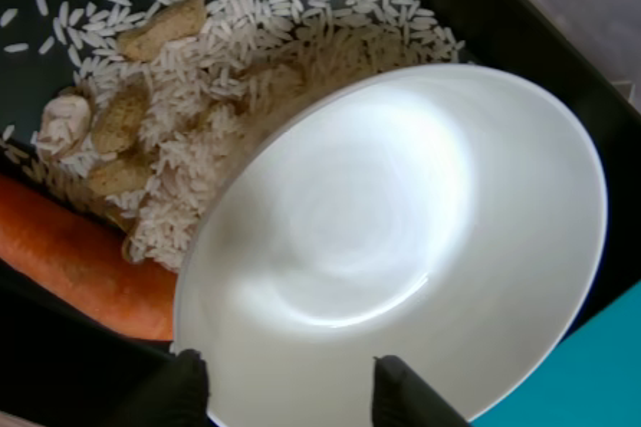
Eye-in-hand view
Operator: Between saying the orange carrot is on the photo's right and saying it is on the photo's left, which is accurate, the second or the first?
Robot: the second
Operator: Fill the blank with right or left so the sentence is correct for the camera view: 'The gripper is not to the ___ of the orange carrot.'
Robot: left
